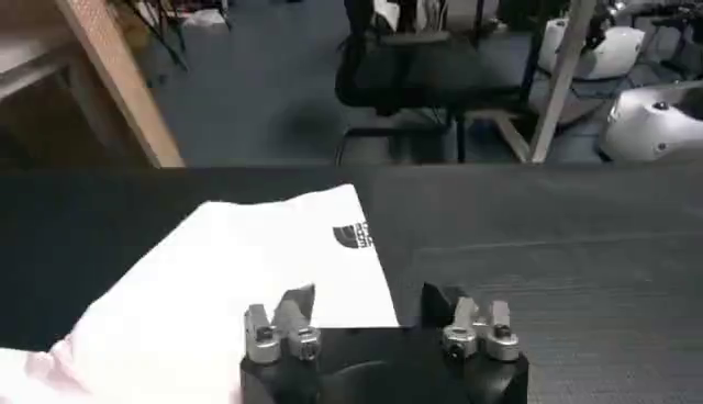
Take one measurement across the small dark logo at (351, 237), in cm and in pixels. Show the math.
Real size ≈ 2.4 cm
Endpoints: (337, 240), (369, 234)
Size in the image = √((369 − 337)² + (240 − 234)²) = 33 px
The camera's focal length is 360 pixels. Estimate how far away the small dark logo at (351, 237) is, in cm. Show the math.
Depth = focal length × real size ÷ size in the image = 360 × 2.4 ÷ 33 = 26.2 cm
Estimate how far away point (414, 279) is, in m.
0.234
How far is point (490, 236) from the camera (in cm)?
25.7
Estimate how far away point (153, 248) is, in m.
0.269
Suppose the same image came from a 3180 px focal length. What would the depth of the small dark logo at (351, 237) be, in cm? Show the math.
Depth = focal length × real size ÷ size in the image = 3180 × 2.4 ÷ 33 = 231.3 cm
